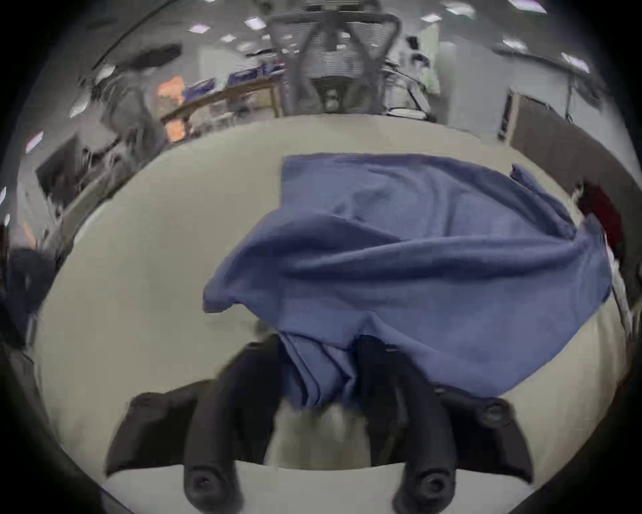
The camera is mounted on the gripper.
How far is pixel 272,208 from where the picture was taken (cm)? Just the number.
19.0

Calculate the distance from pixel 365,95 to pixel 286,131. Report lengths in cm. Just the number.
59.2

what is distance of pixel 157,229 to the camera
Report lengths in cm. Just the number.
18.9

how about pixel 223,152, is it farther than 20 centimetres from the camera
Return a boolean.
true

